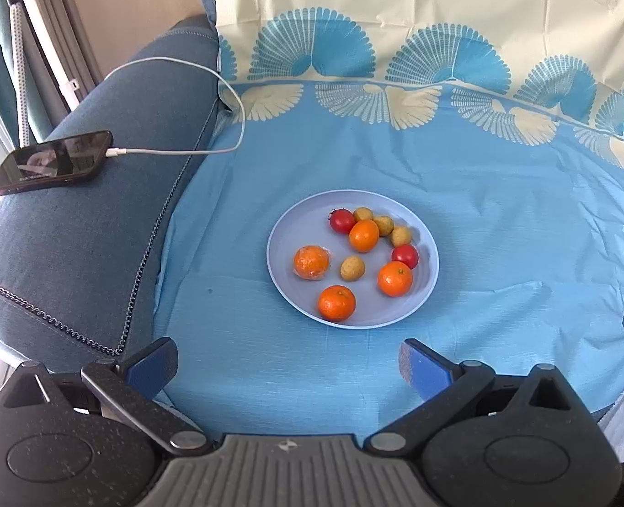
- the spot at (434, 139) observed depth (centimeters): 54
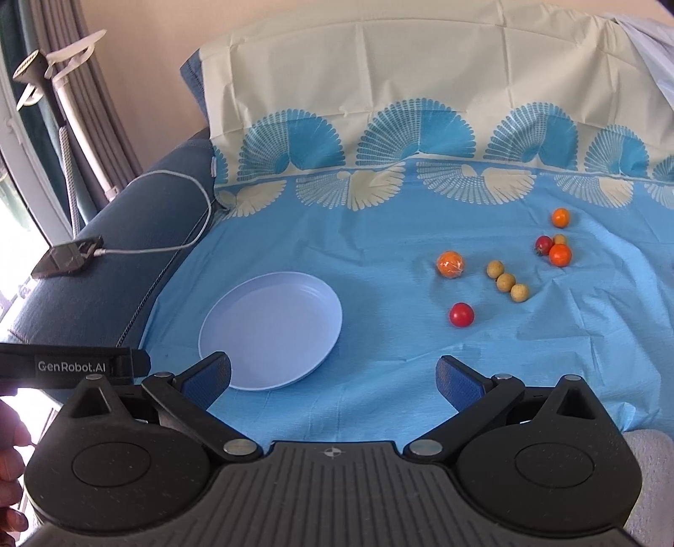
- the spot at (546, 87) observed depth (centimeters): 47
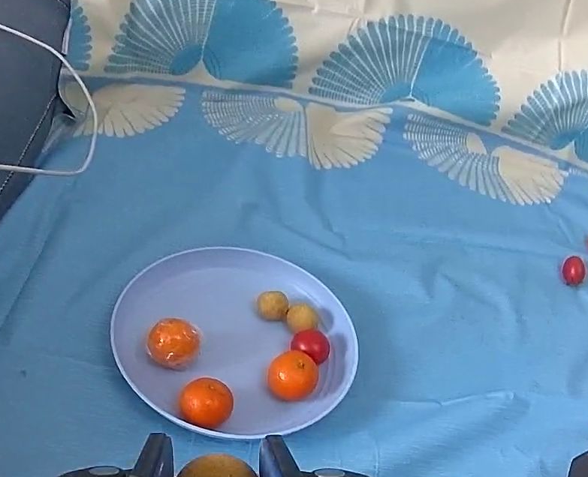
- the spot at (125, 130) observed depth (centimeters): 67
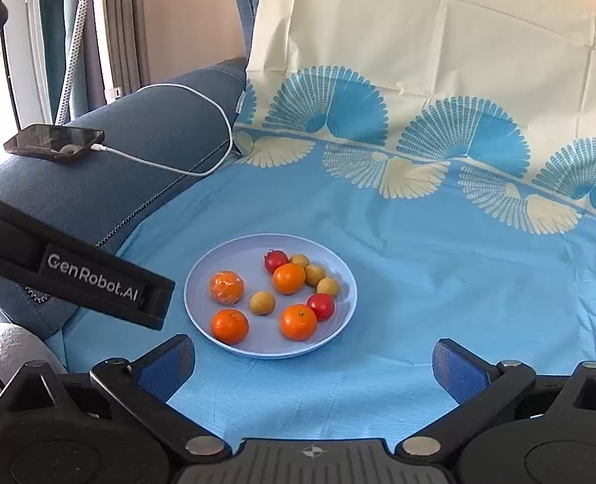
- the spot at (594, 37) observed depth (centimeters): 47
